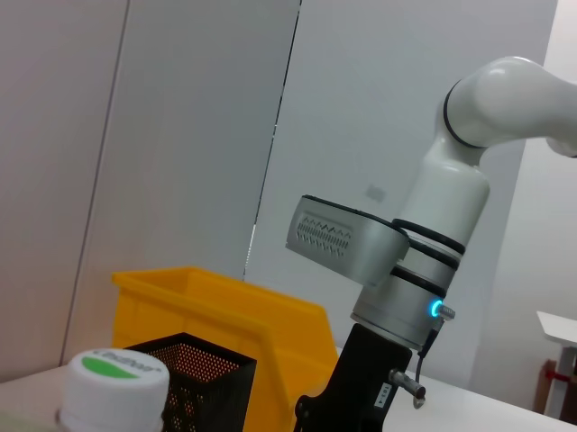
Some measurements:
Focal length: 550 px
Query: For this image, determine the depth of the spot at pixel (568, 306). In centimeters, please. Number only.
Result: 250.2
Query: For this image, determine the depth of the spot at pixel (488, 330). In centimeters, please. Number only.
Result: 263.2
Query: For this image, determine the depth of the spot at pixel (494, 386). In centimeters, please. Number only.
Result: 263.6
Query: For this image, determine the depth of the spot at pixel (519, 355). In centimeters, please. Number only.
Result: 259.2
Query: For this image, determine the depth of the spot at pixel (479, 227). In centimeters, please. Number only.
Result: 84.0
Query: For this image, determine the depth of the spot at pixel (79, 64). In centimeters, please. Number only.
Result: 52.8
